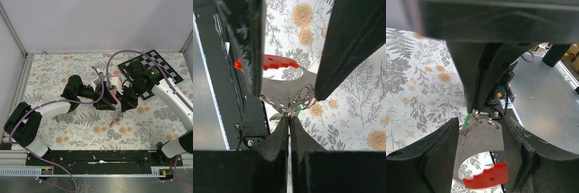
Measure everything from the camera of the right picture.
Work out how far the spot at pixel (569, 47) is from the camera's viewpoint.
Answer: ~75.5 centimeters
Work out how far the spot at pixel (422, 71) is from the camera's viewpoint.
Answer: ~50.5 centimeters
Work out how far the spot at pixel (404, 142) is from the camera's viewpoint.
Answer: ~35.3 centimeters
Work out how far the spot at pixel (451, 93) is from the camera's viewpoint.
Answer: ~49.0 centimeters
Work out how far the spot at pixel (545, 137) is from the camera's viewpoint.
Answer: ~50.6 centimeters
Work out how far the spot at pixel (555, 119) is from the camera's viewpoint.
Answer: ~58.0 centimeters
